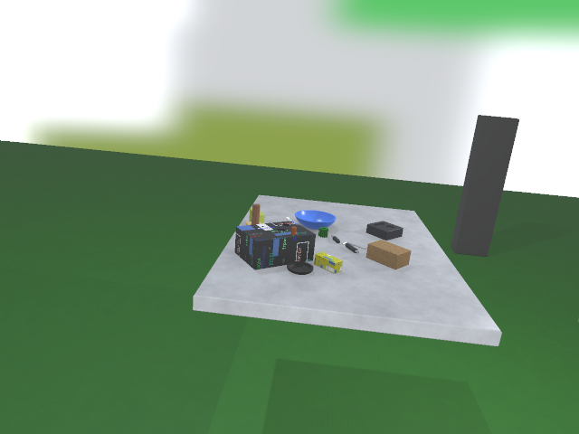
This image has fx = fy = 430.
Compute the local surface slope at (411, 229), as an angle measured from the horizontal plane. Approximately 0 deg
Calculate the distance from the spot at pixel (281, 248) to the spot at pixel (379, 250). Approximately 223 millimeters
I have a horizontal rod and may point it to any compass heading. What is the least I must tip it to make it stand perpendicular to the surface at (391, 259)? Approximately 0 deg
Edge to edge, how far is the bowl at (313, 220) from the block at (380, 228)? Approximately 83 millimeters
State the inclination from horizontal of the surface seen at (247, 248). Approximately 90 deg
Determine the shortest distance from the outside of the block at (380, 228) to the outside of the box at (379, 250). Approximately 101 millimeters
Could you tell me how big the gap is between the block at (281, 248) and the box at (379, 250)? Approximately 129 millimeters
